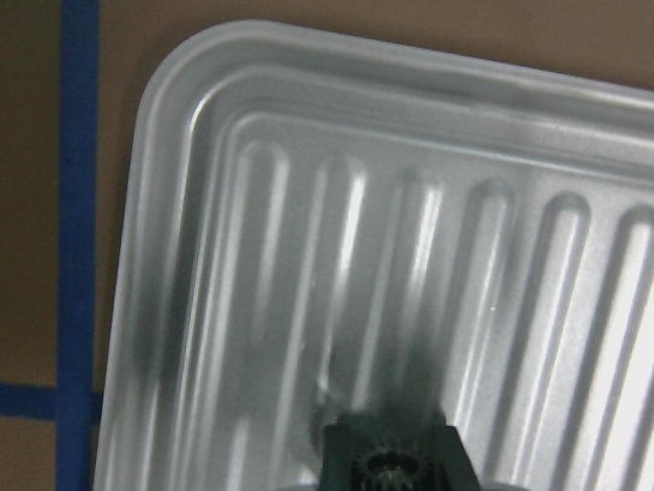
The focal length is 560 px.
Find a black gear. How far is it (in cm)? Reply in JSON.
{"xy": [393, 475], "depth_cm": 13.8}
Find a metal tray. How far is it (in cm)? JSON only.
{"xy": [369, 223], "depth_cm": 15.3}
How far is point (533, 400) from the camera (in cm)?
16.1
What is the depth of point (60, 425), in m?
0.164
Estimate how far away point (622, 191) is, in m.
0.152
